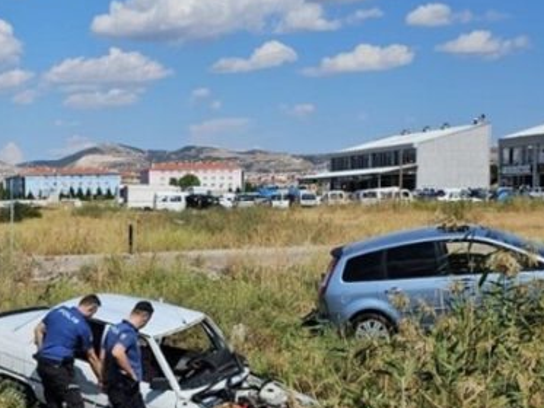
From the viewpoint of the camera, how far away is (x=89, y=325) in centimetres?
968

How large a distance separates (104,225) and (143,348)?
27.4 m

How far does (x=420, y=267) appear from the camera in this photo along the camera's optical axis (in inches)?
558

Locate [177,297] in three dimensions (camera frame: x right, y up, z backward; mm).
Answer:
(-1430, -1423, -15784)

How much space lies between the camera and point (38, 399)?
1008cm

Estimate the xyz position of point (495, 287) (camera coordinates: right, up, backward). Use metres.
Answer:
(1.29, -0.51, -6.53)

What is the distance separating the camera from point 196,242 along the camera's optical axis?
32.3 metres

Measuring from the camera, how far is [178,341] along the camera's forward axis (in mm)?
10761

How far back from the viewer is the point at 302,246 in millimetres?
30592

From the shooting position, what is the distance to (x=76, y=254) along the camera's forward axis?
2793 centimetres

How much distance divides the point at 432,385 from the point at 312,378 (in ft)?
11.9

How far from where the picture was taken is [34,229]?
113 ft

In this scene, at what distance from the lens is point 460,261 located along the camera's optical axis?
41.5 ft

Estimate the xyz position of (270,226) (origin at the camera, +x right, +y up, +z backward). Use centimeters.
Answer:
(-10, -77, -3558)

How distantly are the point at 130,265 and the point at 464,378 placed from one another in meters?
14.4

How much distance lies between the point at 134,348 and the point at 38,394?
1.73 meters

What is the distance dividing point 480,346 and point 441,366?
0.36 metres
